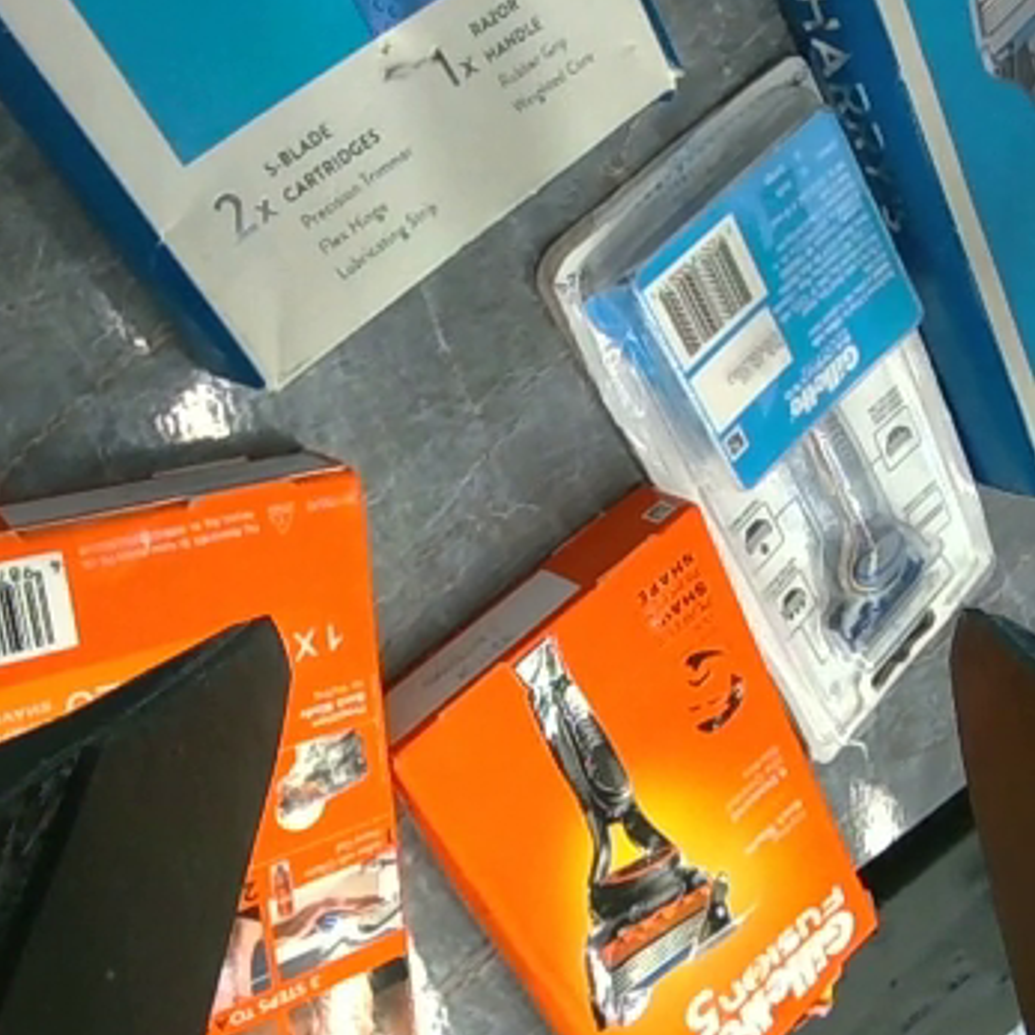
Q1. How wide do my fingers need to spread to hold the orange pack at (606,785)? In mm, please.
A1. Roughly 102 mm

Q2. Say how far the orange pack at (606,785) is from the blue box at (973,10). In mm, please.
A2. Roughly 227 mm

